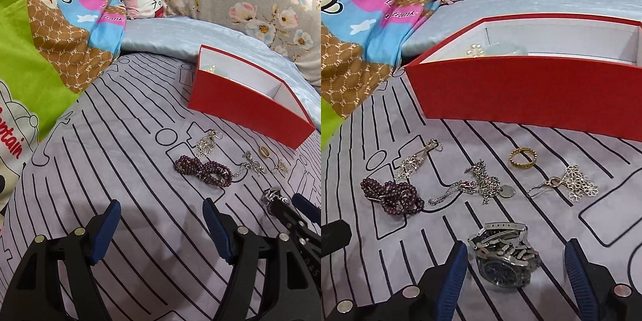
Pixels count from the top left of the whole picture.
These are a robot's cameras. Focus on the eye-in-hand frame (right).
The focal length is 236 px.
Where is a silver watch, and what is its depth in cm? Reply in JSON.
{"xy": [504, 255], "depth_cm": 12.3}
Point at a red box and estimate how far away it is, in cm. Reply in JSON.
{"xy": [541, 100], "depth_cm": 17.6}
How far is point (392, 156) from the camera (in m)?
0.20
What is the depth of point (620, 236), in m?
0.13
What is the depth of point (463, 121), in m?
0.22
